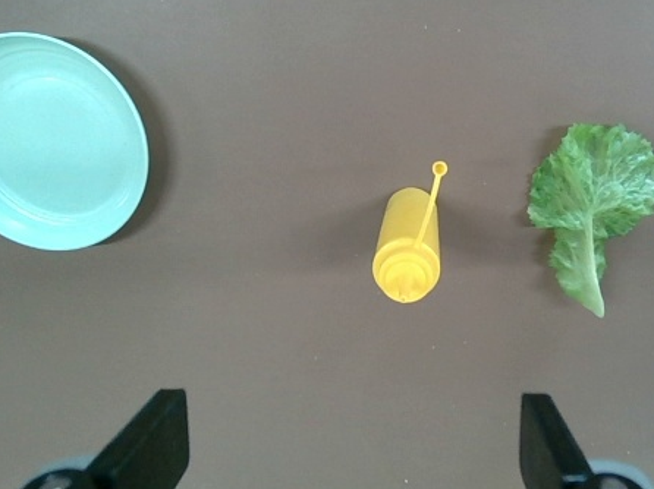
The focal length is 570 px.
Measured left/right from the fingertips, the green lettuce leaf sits 187 millimeters to the right.
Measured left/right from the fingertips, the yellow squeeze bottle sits 20 millimeters to the right.
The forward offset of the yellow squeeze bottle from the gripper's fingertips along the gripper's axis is 229 millimeters.
